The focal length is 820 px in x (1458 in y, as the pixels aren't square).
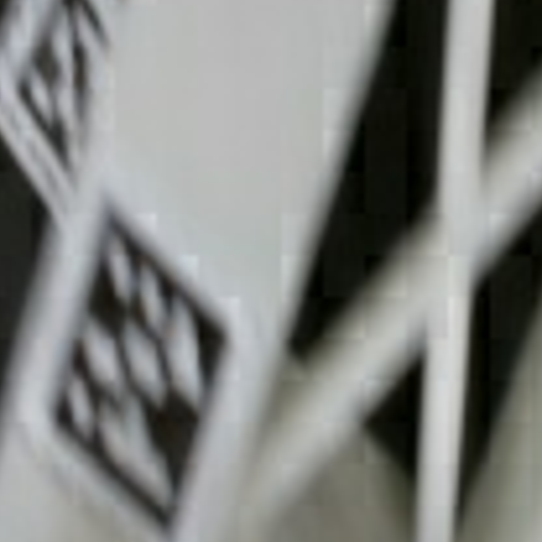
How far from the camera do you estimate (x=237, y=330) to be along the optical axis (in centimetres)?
11.7

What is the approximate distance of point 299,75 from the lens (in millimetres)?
111

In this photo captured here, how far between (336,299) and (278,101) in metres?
0.11

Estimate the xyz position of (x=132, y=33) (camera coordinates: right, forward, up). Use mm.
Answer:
(-18, 112, 17)

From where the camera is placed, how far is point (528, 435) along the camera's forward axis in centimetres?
13.0

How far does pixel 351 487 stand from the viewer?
0.18 meters

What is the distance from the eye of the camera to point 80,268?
0.385ft

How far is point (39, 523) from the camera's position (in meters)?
0.12

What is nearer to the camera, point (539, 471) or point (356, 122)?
point (539, 471)

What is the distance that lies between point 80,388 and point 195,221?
21mm

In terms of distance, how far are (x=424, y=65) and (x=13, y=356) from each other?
0.12 m

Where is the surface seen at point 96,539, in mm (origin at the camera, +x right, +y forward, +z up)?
(-25, 122, -22)

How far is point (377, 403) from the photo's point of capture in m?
0.22

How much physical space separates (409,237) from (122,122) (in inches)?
4.51

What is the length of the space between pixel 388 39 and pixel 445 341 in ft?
0.31

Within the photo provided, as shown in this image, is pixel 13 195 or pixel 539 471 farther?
pixel 13 195

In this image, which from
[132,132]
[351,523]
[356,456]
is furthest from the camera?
[356,456]

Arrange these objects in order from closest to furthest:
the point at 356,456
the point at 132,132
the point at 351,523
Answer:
1. the point at 132,132
2. the point at 351,523
3. the point at 356,456

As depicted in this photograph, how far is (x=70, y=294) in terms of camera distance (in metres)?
0.12

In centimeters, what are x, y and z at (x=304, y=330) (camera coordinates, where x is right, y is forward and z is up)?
(0.9, 22.0, -0.9)

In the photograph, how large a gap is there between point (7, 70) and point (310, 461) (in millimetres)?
96

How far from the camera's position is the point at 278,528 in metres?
0.13

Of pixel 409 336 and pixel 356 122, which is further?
pixel 356 122
